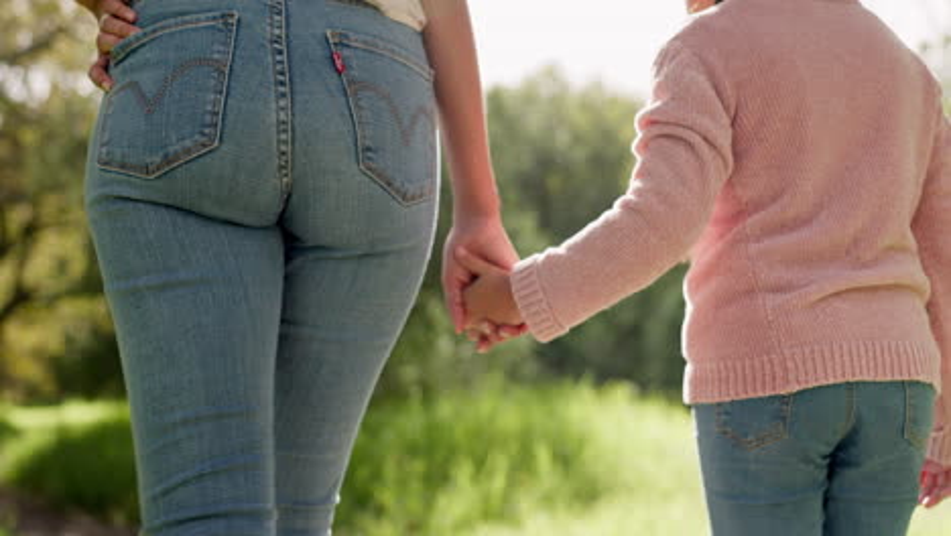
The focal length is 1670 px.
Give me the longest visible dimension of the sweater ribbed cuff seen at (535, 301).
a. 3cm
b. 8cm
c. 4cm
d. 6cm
b

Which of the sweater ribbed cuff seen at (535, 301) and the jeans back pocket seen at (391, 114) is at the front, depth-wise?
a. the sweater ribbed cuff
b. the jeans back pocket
b

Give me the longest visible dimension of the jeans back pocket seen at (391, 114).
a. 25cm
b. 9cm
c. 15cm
c

